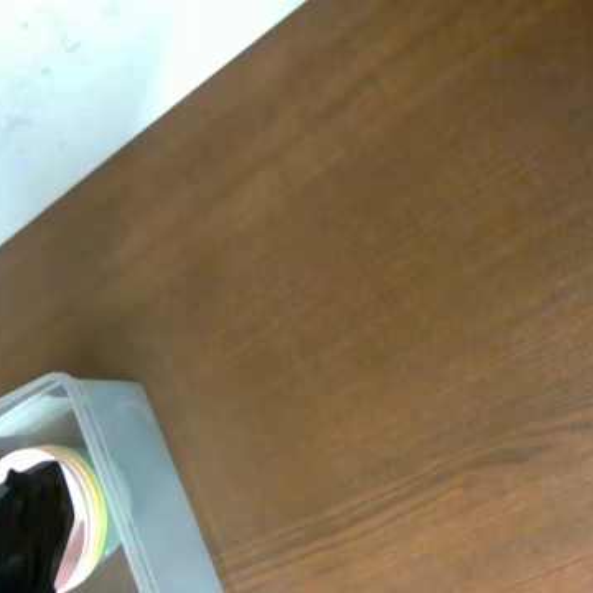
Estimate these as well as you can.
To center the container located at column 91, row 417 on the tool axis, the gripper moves 17.8 centimetres to the left and 17.8 centimetres down.
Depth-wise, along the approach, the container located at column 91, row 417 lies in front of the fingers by 25.1 centimetres.
